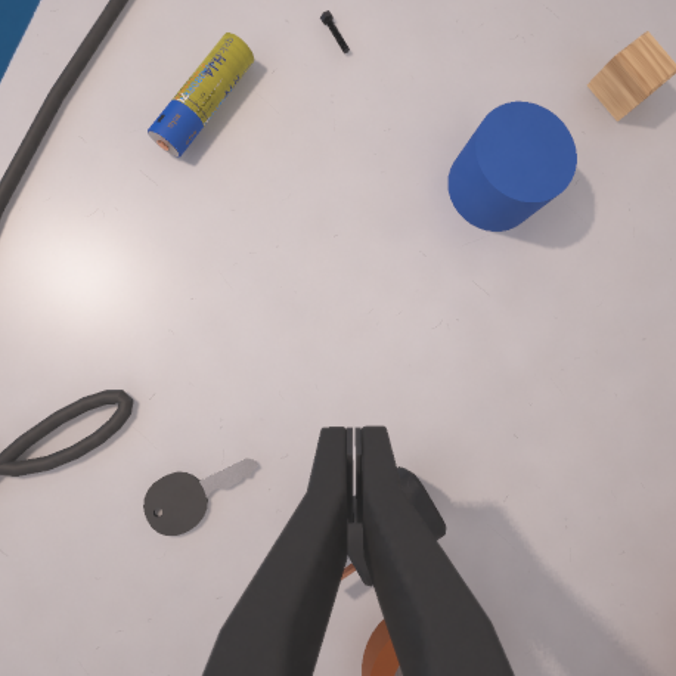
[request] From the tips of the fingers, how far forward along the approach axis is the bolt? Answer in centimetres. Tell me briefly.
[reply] 18.1 cm forward.
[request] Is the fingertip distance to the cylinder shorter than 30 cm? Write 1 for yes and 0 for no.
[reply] 1
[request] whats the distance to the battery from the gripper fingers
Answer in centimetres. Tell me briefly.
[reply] The fingertips are 19.2 cm from the battery.
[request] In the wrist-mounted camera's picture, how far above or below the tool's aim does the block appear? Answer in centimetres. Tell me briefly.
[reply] Around 12.4 cm up, I think.
